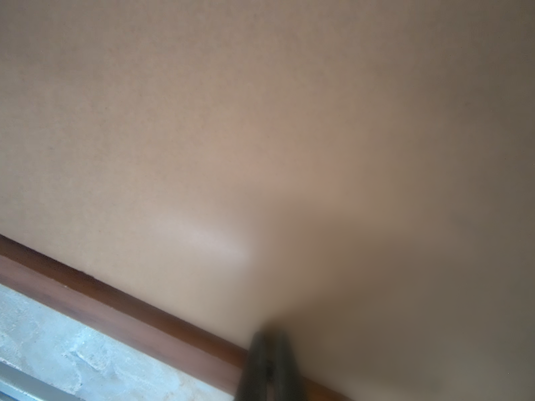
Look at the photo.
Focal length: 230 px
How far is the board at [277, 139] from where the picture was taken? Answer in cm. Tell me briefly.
8.1 centimetres from the camera.
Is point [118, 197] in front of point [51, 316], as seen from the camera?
Yes.
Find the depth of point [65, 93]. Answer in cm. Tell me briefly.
It's about 9.4 centimetres away.
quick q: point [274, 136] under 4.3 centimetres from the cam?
No.
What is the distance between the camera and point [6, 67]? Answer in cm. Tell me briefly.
Close to 9.7 centimetres.
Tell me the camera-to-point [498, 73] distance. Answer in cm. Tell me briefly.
It's 6.7 centimetres away.
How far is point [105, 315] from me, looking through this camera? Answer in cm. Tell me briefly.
Depth: 10.2 centimetres.
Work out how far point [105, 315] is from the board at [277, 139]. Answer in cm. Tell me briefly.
Just about 10.5 centimetres.
